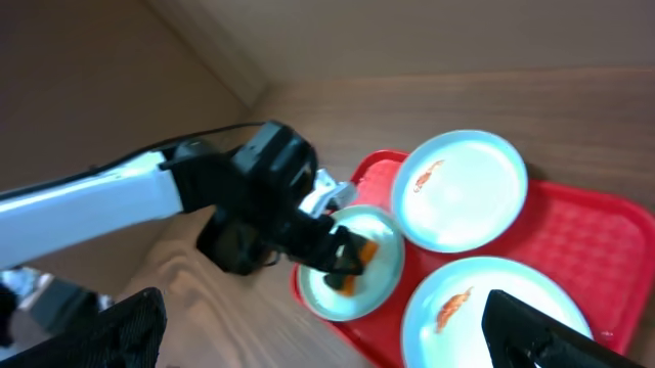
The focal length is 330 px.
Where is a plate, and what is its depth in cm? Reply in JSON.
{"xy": [453, 215], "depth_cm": 46.0}
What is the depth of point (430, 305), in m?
0.413
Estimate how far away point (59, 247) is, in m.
0.281
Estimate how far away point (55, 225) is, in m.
0.276
